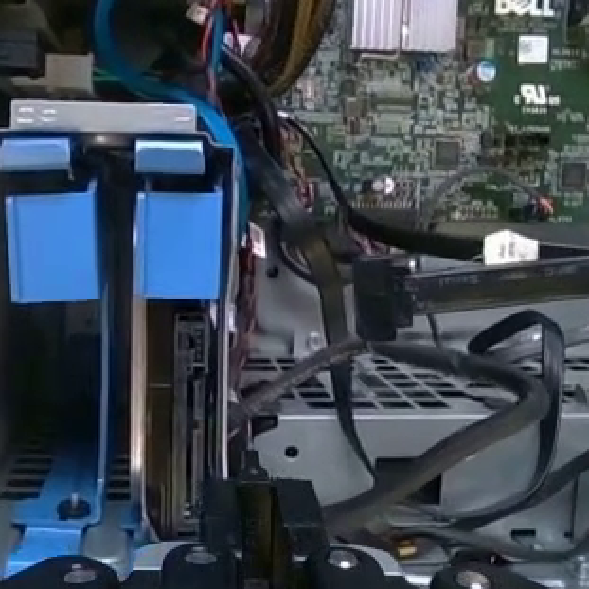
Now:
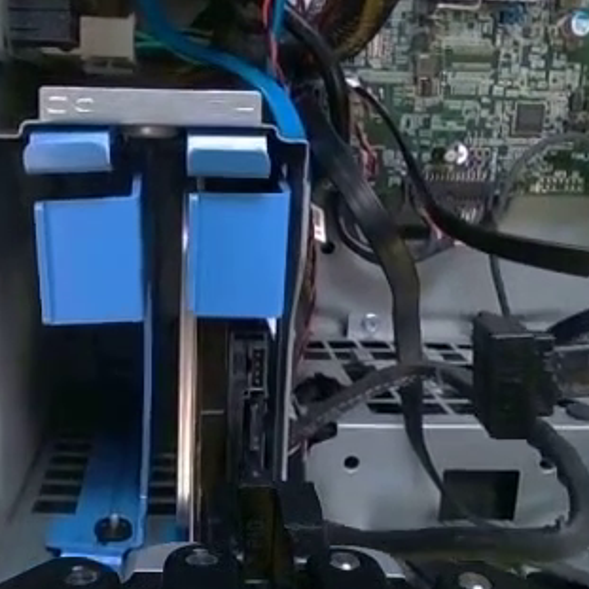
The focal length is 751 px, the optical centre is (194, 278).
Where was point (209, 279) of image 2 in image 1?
[155, 264]
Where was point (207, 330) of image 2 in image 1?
[154, 312]
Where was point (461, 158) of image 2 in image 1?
[388, 188]
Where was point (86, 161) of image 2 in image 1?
[49, 160]
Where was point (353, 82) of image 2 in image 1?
[284, 114]
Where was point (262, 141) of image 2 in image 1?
[198, 145]
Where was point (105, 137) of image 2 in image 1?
[65, 142]
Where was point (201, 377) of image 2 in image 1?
[150, 354]
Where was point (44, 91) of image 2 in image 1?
[15, 104]
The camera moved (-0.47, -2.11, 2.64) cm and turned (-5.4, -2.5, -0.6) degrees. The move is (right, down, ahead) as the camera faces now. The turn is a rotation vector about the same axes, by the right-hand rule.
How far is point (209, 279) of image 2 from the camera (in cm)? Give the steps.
Same point in image 1: (155, 264)
Lens distortion: small
Without the rotation = (155, 264) rotated by (5.4, 2.5, 0.6) degrees = (188, 193)
Parallax in y = 193 - 279 = -86 px
Pixels from centre = 193 - 278 = -85 px
Depth = (focal length * move down - pixels from centre * move ahead) / parallax = (751 * (-2.11) - (-85) * 2.64) / (-86) = (-1584.61 - (-224.4)) / (-86) = -1360.21 / (-86) = 15.8 cm
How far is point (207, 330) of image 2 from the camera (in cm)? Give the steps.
Same point in image 1: (154, 312)
Lens distortion: small
Without the rotation = (154, 312) rotated by (5.4, 2.5, 0.6) degrees = (187, 241)
Parallax in y = 241 - 330 = -89 px
Pixels from centre = 241 - 278 = -37 px
Depth = (focal length * move down - pixels from centre * move ahead) / parallax = (751 * (-2.11) - (-37) * 2.64) / (-89) = (-1584.61 - (-97.68)) / (-89) = -1486.93 / (-89) = 16.7 cm
